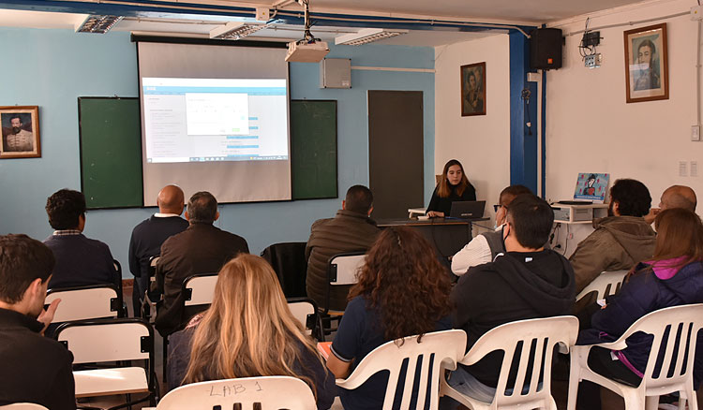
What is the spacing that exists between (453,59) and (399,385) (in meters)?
6.20

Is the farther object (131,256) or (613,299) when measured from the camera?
(131,256)

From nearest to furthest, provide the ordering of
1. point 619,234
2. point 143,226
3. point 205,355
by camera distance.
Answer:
1. point 205,355
2. point 619,234
3. point 143,226

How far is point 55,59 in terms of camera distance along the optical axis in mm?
6637

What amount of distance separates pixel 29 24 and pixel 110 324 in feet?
16.2

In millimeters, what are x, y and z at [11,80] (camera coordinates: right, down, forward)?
(-3351, -1225, 6484)

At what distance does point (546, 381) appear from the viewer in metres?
2.65

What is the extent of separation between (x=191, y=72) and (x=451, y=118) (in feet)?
10.3

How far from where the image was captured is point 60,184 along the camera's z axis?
6.77m

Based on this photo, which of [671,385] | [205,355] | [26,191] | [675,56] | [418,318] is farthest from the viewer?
[26,191]

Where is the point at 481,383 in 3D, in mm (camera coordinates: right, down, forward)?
(536, 737, 2713)

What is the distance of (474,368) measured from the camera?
267 cm

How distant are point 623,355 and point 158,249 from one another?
3.01 meters

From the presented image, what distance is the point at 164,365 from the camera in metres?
3.90

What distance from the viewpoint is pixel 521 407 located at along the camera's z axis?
2627 mm

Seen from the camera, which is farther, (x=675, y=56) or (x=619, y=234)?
(x=675, y=56)

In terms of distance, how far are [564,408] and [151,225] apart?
287 centimetres

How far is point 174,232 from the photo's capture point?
4.52 meters

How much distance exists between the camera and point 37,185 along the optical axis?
670cm

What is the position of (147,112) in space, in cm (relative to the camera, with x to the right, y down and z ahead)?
(-216, -98, 698)

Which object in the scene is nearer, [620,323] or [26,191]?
[620,323]

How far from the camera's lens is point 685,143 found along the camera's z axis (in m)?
5.43

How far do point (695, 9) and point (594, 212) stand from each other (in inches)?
78.7
